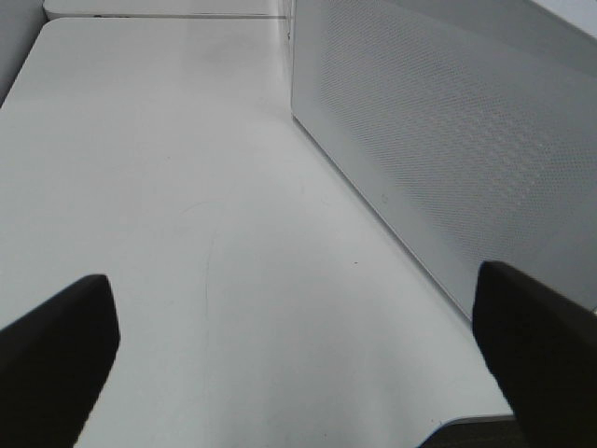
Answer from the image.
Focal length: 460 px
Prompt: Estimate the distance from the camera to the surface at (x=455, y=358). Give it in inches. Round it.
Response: Looks like 14 inches.

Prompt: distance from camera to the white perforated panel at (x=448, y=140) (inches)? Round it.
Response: 13 inches or so.

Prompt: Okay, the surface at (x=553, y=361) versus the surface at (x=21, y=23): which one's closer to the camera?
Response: The nearer one is the surface at (x=553, y=361).

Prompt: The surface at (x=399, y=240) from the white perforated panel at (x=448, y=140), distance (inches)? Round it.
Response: That's roughly 5 inches.

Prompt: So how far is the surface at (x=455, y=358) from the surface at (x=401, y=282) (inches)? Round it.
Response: Just about 3 inches.

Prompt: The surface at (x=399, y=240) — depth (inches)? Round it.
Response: The depth is 17 inches.

